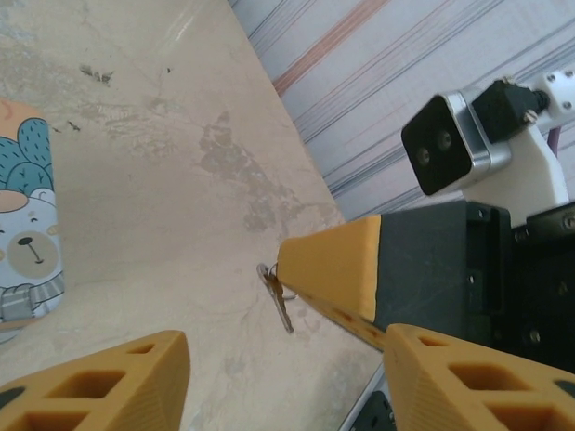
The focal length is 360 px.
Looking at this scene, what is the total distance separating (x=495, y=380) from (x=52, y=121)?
347mm

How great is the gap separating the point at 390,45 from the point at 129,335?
1.784 ft

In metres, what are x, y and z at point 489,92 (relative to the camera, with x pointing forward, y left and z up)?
(0.156, -0.087, 0.053)

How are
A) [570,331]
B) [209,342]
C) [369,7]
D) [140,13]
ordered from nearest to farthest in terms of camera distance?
1. [570,331]
2. [209,342]
3. [140,13]
4. [369,7]

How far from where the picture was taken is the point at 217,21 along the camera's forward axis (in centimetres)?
57.0

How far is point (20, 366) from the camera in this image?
0.710 ft

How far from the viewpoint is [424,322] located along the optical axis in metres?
0.12

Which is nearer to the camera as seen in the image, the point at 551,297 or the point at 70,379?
the point at 70,379

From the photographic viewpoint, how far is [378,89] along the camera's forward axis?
1.937 feet

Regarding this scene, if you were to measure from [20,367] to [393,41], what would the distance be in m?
0.60

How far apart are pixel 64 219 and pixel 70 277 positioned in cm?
4.6

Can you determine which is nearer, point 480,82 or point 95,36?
point 95,36

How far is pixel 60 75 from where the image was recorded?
32.2cm

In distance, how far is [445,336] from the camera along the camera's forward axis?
3.21 inches

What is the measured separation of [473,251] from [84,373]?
0.424ft

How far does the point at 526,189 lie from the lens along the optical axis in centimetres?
15.6

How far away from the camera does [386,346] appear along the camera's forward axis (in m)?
0.09

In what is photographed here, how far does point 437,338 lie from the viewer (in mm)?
81

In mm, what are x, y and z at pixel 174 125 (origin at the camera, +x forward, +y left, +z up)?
(400, 127, 100)

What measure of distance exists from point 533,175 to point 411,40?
47.6cm

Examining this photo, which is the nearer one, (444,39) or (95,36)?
(95,36)

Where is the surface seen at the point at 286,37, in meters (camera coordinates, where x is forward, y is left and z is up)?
(0.656, 0.002, 0.326)

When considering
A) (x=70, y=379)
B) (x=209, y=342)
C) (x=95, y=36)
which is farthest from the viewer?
(x=95, y=36)
